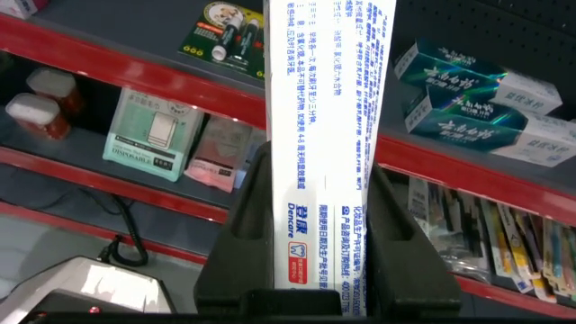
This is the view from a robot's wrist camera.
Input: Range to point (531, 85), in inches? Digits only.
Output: 15.7
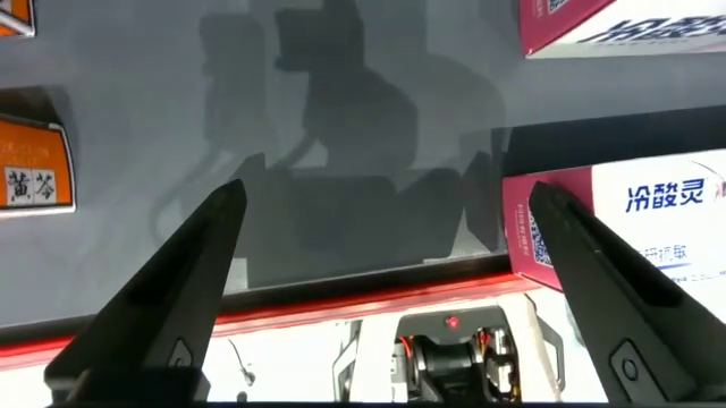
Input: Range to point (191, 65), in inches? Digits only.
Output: 6.3
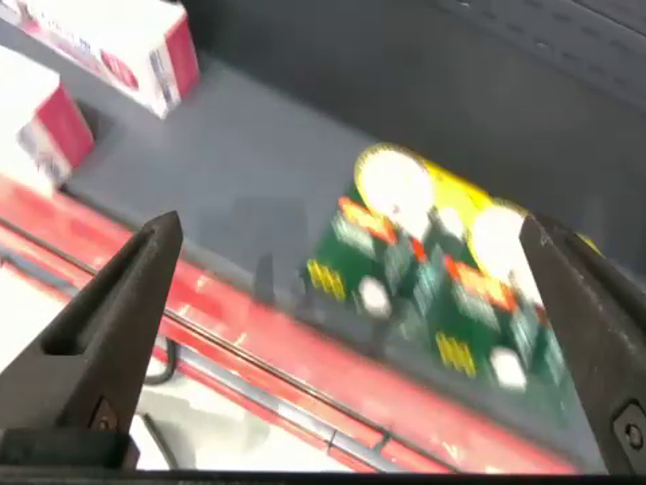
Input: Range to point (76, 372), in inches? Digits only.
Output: 2.8
